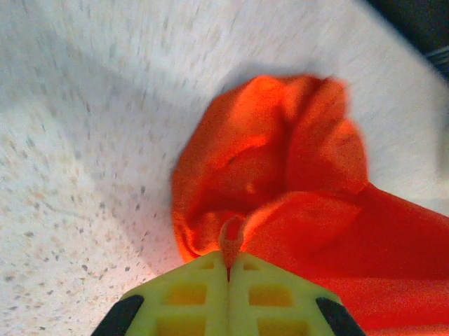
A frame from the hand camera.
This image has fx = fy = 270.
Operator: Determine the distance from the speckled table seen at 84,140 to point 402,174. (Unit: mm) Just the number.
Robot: 422
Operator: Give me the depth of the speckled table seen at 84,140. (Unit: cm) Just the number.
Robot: 16.2
